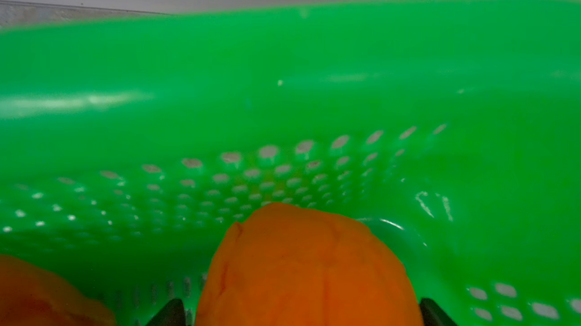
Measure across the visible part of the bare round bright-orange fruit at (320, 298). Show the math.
Real span ~ 5.4 cm
Edges: (200, 298), (416, 298)
Span in pixels = 416 - 200 = 216 px
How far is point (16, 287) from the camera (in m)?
0.080
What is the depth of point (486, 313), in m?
0.115
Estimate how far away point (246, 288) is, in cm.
7.2
